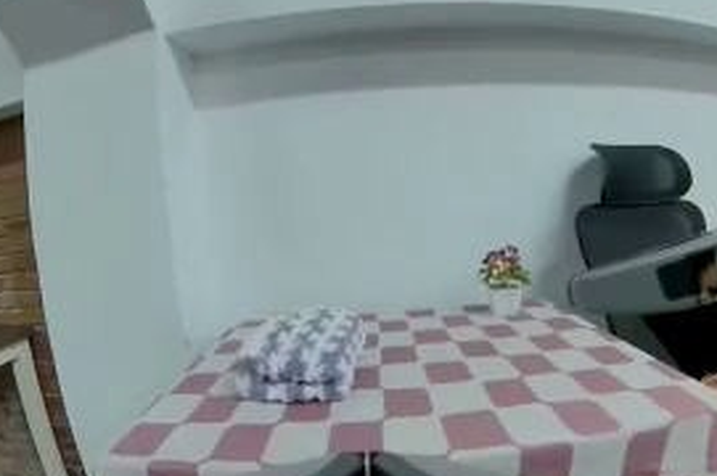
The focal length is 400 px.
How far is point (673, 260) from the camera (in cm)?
17.4
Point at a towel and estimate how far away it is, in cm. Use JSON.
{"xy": [300, 355], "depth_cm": 56.0}
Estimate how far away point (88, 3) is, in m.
0.708
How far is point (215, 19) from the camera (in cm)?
81.4
